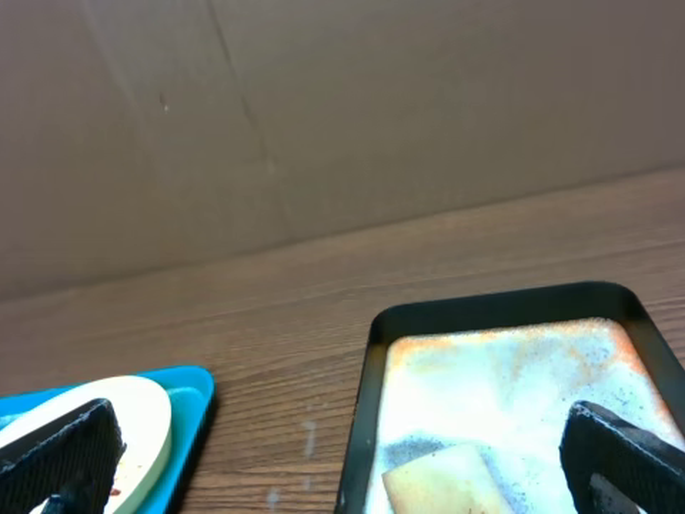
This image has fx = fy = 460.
point x=350, y=400 observed depth: 36 centimetres
Euclidean point x=264, y=247–point x=515, y=293: 40 centimetres
farther target (point x=515, y=293, point x=264, y=247): point x=264, y=247
